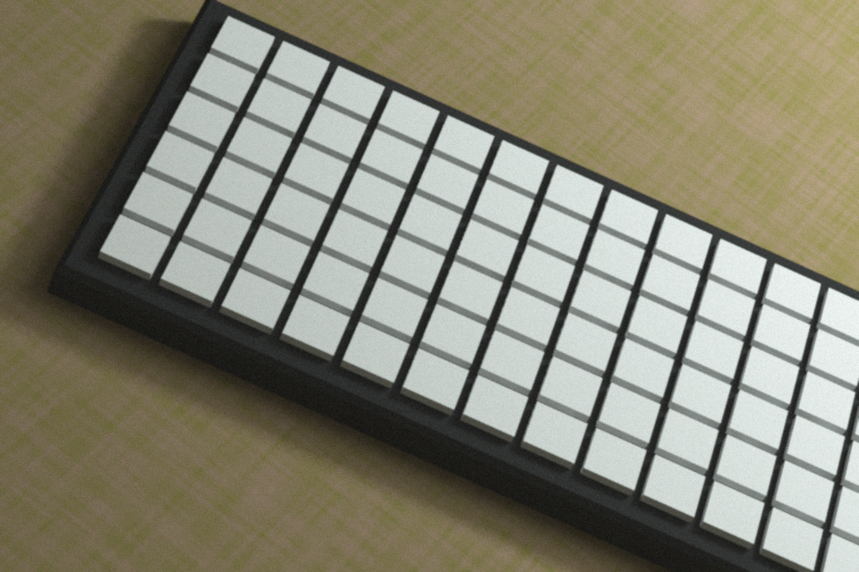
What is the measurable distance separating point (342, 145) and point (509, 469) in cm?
12.1

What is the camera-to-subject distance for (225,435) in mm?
736

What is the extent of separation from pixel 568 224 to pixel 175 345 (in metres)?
0.14

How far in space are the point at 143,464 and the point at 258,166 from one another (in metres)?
0.11

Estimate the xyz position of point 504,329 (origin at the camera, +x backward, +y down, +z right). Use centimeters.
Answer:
(-77.2, 1.3, 2.2)

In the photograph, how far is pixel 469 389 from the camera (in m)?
0.76

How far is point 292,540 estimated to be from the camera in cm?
72.0

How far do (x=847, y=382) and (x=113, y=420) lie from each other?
23.1 cm

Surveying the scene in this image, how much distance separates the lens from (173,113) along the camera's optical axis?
78.7 cm

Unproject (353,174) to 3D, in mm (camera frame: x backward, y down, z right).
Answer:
(-795, -34, -23)

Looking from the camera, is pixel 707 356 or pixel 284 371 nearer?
pixel 284 371

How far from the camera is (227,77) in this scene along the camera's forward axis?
0.80m

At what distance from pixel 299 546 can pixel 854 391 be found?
0.629 ft

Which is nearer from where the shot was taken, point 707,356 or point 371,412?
point 371,412

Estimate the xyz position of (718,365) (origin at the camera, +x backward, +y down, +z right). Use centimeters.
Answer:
(-78.9, 2.4, 8.8)

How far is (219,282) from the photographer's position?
29.43 inches

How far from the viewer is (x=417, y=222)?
0.79m

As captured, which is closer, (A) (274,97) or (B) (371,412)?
(B) (371,412)

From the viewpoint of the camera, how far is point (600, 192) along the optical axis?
0.82m

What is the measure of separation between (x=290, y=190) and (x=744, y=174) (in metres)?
0.17

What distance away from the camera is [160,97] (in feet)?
2.59
